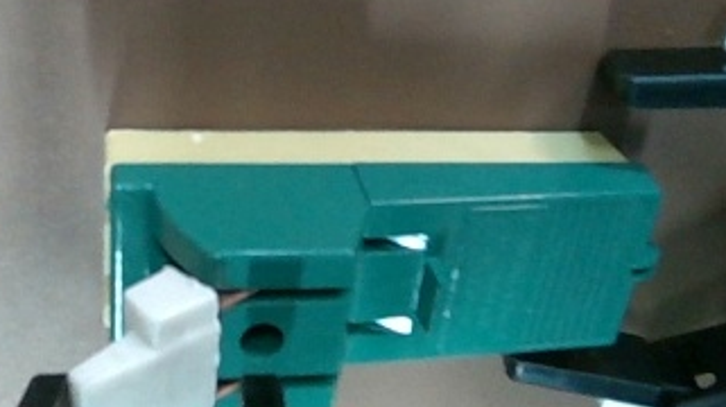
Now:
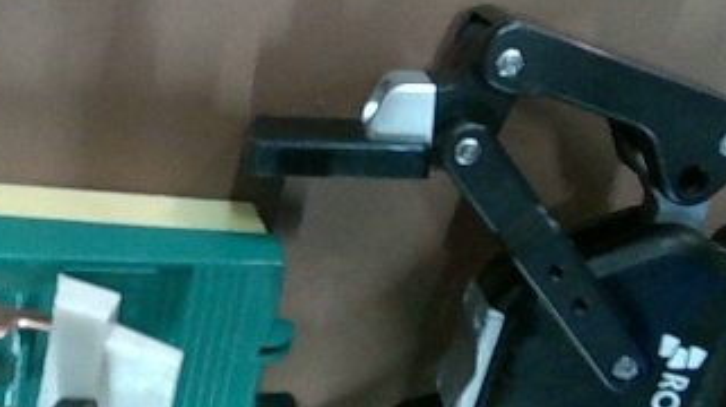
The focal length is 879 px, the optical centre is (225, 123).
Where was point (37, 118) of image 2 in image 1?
[407, 69]
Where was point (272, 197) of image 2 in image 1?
[617, 125]
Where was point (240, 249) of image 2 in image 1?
[615, 180]
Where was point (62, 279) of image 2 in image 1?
[466, 219]
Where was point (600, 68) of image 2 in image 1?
out of view
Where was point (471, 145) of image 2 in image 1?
out of view
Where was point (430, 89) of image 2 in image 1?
out of view
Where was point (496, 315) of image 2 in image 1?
out of view
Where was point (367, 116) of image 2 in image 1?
out of view
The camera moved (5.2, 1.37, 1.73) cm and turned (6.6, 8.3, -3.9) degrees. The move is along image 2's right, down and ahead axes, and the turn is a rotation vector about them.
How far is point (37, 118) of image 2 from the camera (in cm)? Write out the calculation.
In image 1: (407, 69)
Lens distortion: small
With the camera's turn undone = (407, 69) rotated by (-6.6, -8.3, 3.9) degrees = (277, 179)
Parallax in x = 277 - 37 = 240 px
Pixels from centre = 277 - 225 = 52 px
Depth = (focal length · move right - pixels from centre · move ahead) / parallax = (879 · 5.2 - 52 · 1.73) / 240 = (4570.8 - 89.96) / 240 = 4480.84 / 240 = 18.7 cm
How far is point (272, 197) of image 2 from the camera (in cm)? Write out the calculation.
In image 1: (617, 125)
Lens distortion: small
With the camera's turn undone = (617, 125) rotated by (-6.6, -8.3, 3.9) degrees = (471, 246)
Parallax in x = 471 - 272 = 199 px
Pixels from centre = 471 - 225 = 246 px
Depth = (focal length · move right - pixels from centre · move ahead) / parallax = (879 · 5.2 - 246 · 1.73) / 199 = (4570.8 - 425.58) / 199 = 4145.22 / 199 = 20.8 cm
